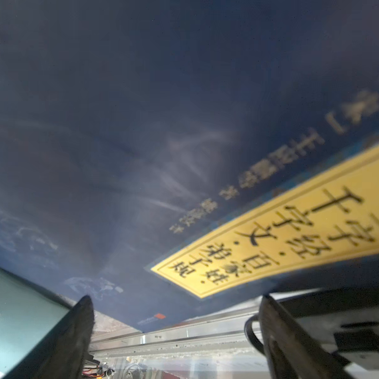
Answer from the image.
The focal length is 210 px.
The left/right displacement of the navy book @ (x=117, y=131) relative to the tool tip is 13 mm to the left.
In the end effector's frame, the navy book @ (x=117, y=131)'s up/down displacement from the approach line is 75 mm up.
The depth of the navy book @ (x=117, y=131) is 51 mm.
